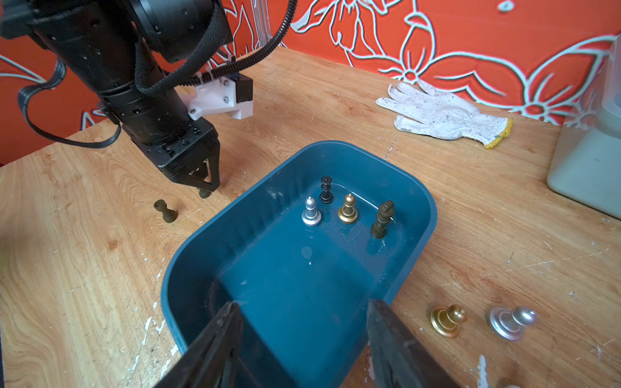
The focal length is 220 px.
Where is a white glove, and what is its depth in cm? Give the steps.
Position in the image: (447, 117)
Edge pixels: (390, 97), (498, 142)
Size in the image = √((498 - 390)² + (142 - 97)²) = 117 px
Real size ≈ 19.9 cm
Depth = focal length × real size / size in the image = 220 × 19.9 / 117 = 37.4 cm
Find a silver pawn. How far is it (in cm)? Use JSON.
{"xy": [311, 214], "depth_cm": 27.5}
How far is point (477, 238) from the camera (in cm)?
25.6
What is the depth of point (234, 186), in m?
0.339
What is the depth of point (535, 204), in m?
0.277
